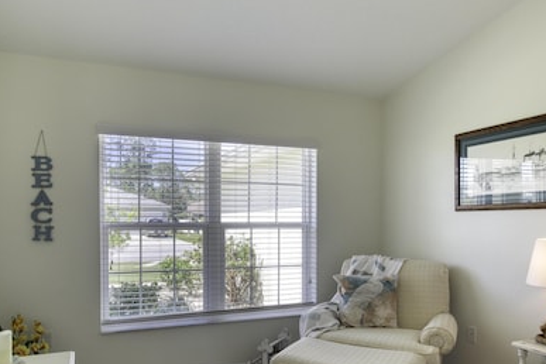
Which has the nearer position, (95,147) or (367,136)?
(95,147)

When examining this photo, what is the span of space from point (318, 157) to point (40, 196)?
216 centimetres

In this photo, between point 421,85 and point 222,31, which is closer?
point 222,31

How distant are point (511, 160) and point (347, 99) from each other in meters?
1.43

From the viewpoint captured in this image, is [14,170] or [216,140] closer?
[14,170]

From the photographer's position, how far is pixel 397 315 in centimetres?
287

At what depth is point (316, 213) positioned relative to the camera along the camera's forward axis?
348 cm

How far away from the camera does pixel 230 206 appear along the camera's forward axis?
3.18 meters

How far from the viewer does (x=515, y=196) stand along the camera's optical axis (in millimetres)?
2708

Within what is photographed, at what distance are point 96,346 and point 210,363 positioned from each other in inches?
33.6

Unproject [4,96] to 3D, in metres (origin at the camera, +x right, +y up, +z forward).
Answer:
(-1.72, 0.54, 2.54)

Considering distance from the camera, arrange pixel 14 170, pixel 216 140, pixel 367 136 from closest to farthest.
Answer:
pixel 14 170
pixel 216 140
pixel 367 136

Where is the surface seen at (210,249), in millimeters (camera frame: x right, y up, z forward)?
(-489, -527, 3080)

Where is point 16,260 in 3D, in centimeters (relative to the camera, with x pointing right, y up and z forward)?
(-167, -51, 248)

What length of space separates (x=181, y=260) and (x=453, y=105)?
2.32 meters

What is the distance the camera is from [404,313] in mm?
2892

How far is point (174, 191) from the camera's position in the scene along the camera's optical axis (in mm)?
2985

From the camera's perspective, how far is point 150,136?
291cm

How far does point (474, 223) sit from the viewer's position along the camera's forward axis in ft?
9.63

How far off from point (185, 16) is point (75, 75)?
88cm

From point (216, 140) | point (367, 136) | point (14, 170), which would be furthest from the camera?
point (367, 136)

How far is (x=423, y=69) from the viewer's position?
342 centimetres

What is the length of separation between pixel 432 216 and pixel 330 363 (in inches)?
65.5
